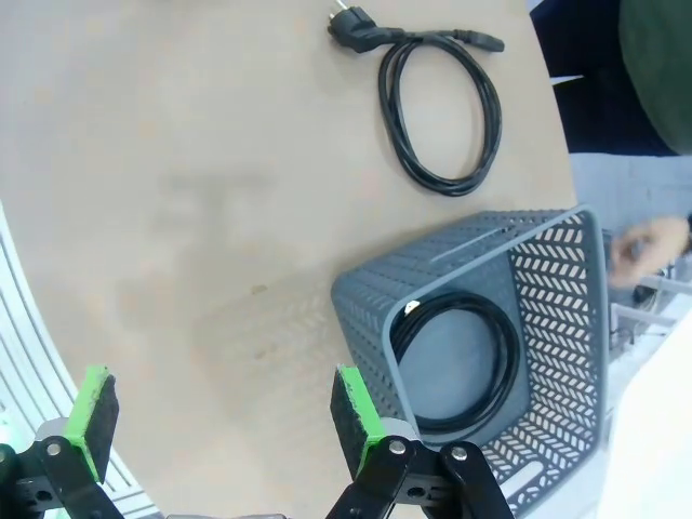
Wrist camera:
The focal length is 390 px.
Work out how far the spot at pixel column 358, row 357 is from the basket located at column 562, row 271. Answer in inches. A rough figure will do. 9
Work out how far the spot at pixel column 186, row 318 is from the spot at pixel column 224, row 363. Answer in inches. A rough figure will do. 2
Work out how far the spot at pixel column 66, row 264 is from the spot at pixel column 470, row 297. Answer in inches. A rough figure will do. 15
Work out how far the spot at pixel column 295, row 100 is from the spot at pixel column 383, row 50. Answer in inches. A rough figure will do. 4
